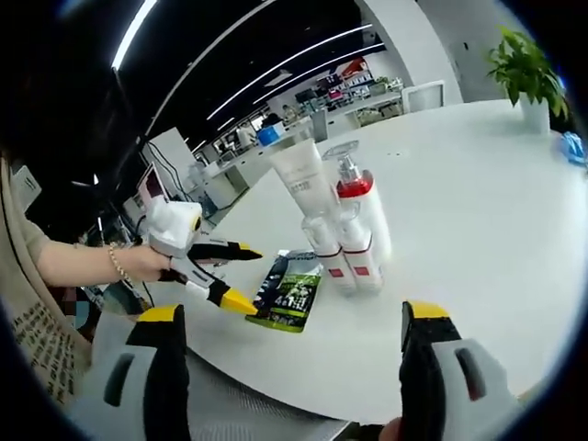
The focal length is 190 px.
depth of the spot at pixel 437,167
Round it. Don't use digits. Thirty-three centimetres
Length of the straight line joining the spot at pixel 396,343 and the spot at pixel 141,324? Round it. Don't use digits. Twenty-two centimetres
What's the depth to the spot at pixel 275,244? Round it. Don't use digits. Forty-two centimetres
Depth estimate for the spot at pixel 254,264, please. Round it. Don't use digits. Forty-one centimetres
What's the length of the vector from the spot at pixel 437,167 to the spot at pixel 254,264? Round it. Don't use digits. Forty-seven centimetres
